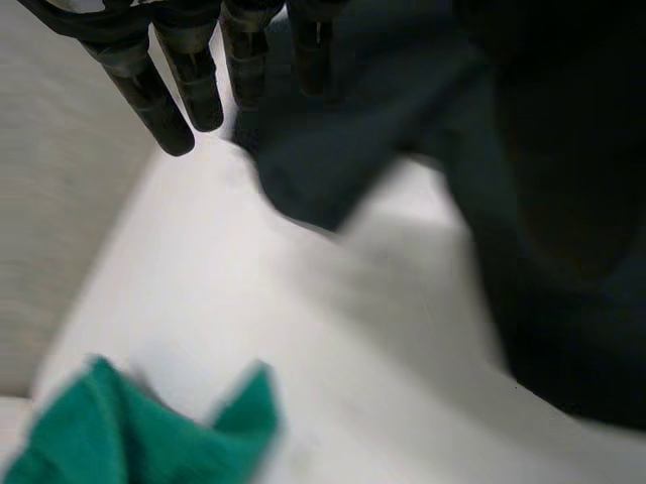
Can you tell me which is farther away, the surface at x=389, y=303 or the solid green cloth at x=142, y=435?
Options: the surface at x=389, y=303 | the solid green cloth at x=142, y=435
the solid green cloth at x=142, y=435
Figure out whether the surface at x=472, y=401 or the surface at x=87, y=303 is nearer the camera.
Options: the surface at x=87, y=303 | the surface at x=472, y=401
the surface at x=472, y=401
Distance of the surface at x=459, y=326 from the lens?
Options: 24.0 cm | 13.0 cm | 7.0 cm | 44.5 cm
24.0 cm
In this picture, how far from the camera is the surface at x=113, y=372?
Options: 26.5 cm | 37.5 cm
37.5 cm
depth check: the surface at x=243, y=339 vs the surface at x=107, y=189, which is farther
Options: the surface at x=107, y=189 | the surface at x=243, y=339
the surface at x=107, y=189
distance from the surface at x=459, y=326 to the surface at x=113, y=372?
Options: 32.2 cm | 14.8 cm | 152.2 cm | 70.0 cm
32.2 cm
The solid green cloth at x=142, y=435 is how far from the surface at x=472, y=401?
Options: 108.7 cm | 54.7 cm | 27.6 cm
27.6 cm
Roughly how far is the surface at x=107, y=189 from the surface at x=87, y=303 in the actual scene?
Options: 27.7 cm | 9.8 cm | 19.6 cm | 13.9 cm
19.6 cm
